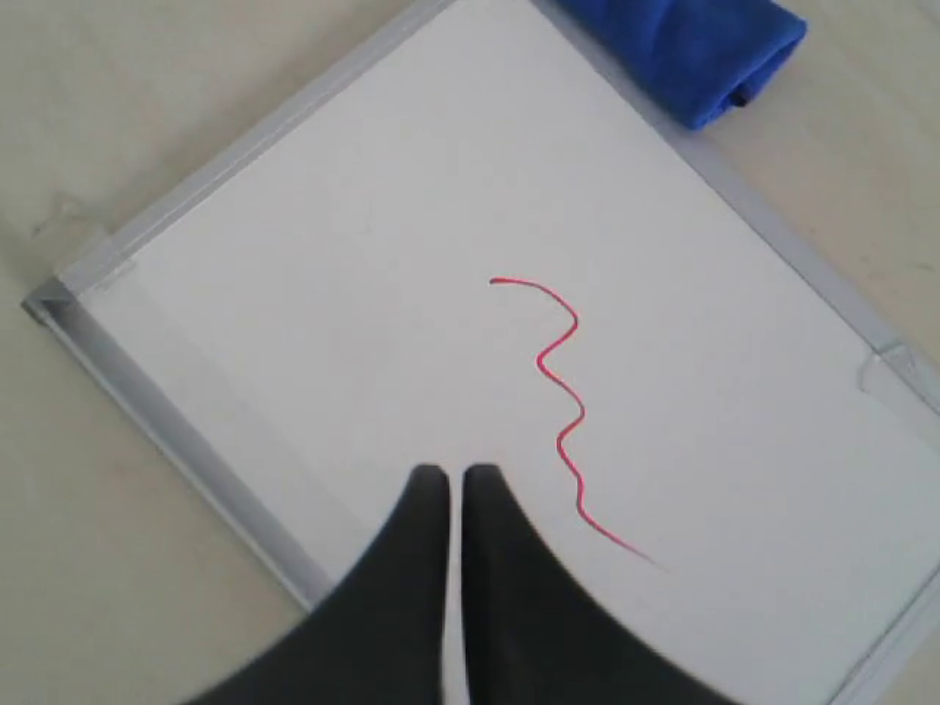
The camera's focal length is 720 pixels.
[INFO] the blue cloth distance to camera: 364 millimeters
